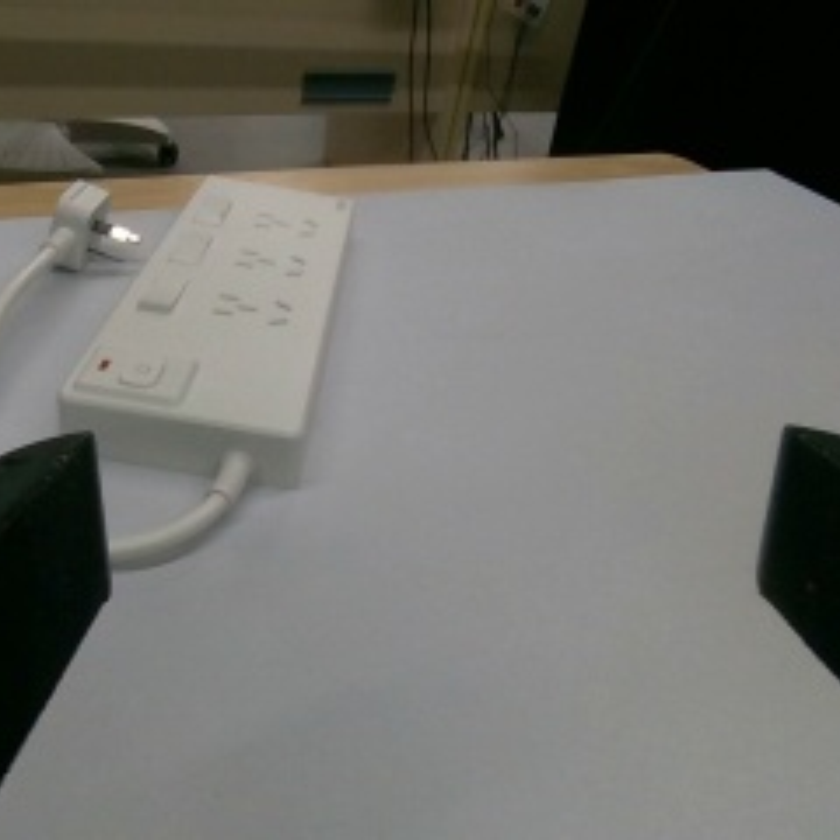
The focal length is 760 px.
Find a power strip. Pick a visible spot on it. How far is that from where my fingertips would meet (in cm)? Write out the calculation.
Where the fingertips would meet: pixel (415, 470), depth ≈ 11.4 cm
Power strip: pixel (194, 383), depth ≈ 27.7 cm
Ahead = object depth - fingertip depth = 27.7 - 11.4 = 16.3 cm
Right of the fingertips ≈ -6.7 cm
Down from the fingertips ≈ -2.1 cm
Distance = √(ahead² + right² + down²) = √(16.3² + (-6.7)² + (-2.1)²) = 17.7 cm
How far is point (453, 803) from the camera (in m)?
0.194
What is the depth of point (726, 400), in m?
0.363
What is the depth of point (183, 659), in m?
0.216
